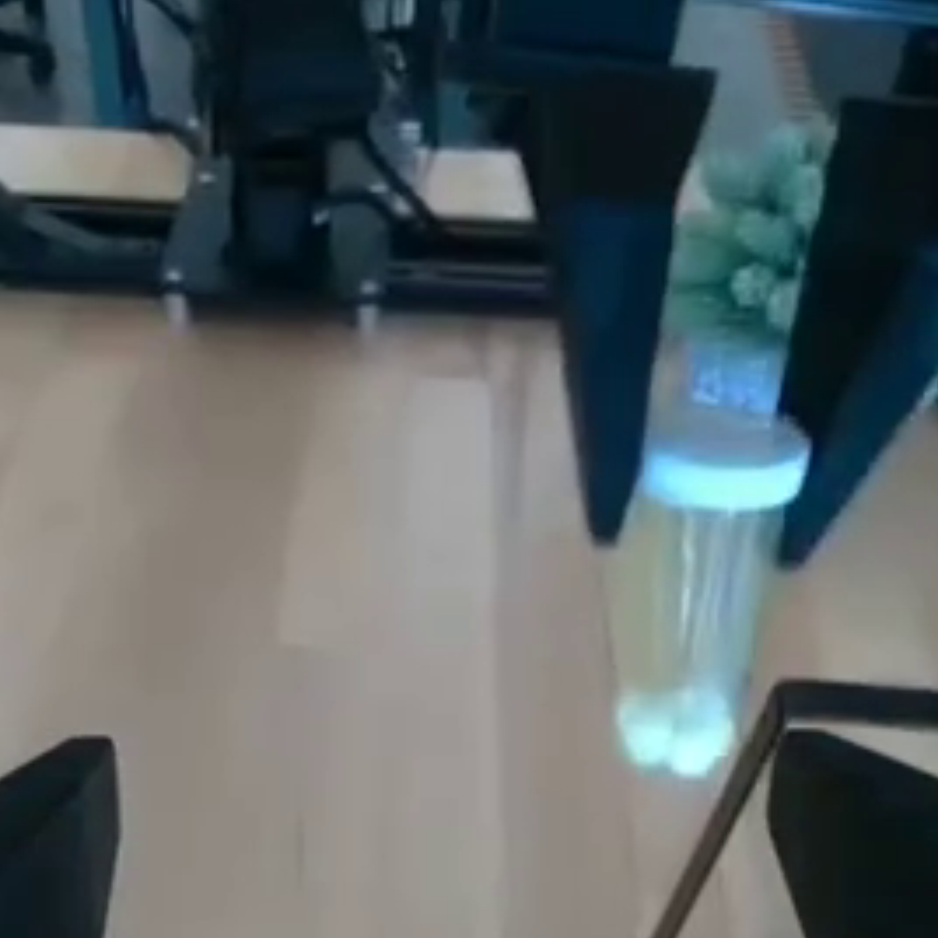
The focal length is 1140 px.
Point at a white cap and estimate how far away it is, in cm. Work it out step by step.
Pixel: (726, 463)
Endpoints: (646, 455), (807, 467)
Apparent size = sqrt((807 - 646)^2 + (467 - 455)^2) = 161 px
True size: about 2.4 cm
Depth = focal length * true size / apparent size = 1140 * 2.4 / 161 = 17.0 cm
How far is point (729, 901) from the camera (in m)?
0.406
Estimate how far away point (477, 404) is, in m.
0.597
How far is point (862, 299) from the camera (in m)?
0.170
